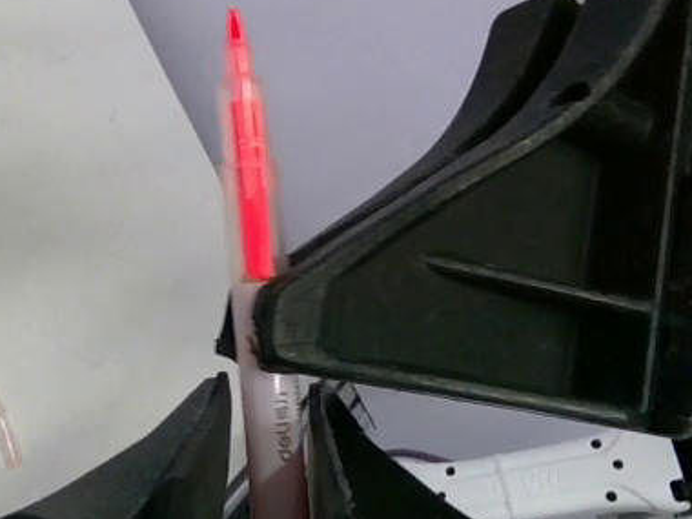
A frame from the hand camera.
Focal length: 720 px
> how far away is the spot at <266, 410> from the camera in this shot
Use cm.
11.5 cm
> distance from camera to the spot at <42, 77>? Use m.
0.592 m
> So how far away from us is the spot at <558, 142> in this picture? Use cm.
14.8 cm
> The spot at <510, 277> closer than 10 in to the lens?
Yes
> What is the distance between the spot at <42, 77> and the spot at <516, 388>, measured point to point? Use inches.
22.4 in
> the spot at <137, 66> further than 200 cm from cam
No
